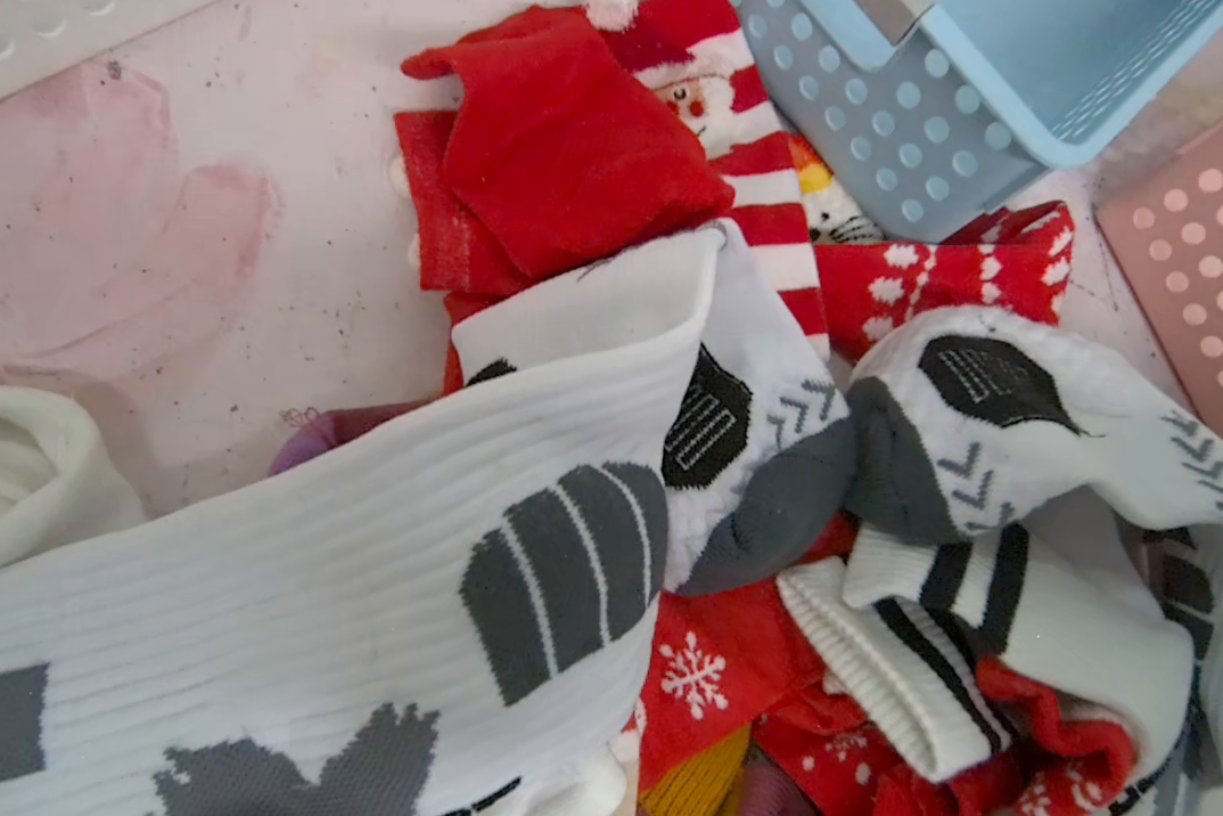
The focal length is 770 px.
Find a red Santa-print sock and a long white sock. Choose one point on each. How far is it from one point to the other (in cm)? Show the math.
Red Santa-print sock: at (893, 280), depth ≈ 29.1 cm
Long white sock: at (353, 645), depth ≈ 16.9 cm
Difference in the image plane ≈ 18.7 cm
Depth difference = 29.1 - 16.9 = 12.2 cm
Total distance = √(difference in the image plane² + depth difference²) = √(18.7² + 12.2²) = 22.3 cm
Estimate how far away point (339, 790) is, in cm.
17.0
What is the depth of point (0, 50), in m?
0.218
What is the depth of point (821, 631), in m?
0.231
